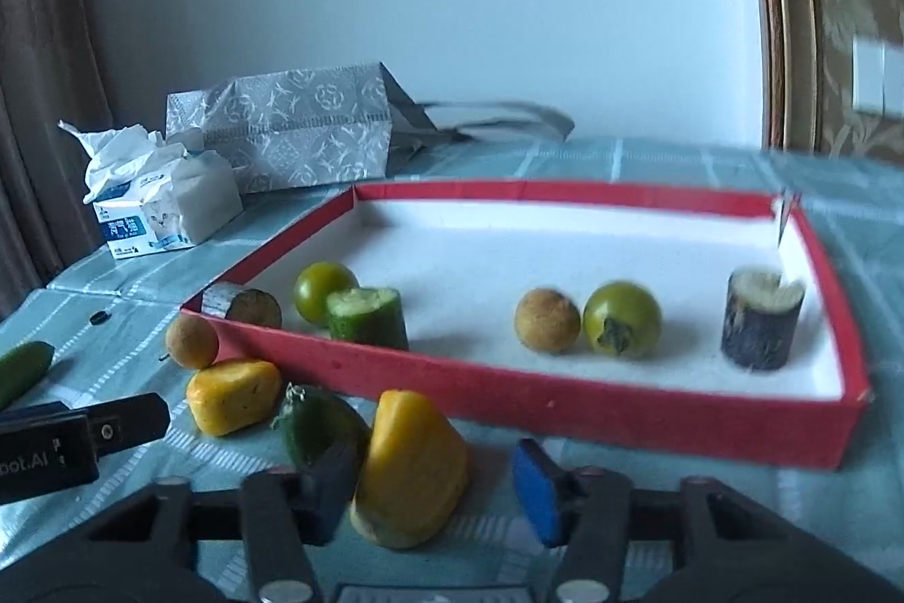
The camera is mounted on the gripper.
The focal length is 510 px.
Relative to the small round brown fruit @ column 548, row 320, is the shallow red cardboard tray @ column 778, row 430 closer to or farther from the camera? Return JSON.
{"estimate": "closer"}

In comparison with the shallow red cardboard tray @ column 778, row 430, is the small round brown fruit @ column 548, row 320 positioned left or right in the photo? Return JSON.
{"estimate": "left"}

From the viewpoint of the camera, is the shallow red cardboard tray @ column 778, row 430 to the right or left of the smooth round green tomato @ column 623, row 320? Return JSON.
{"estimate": "right"}

Is the small round brown fruit @ column 548, row 320 narrow enough for fingers limited to a 7 centimetres opening? Return JSON.
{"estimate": true}

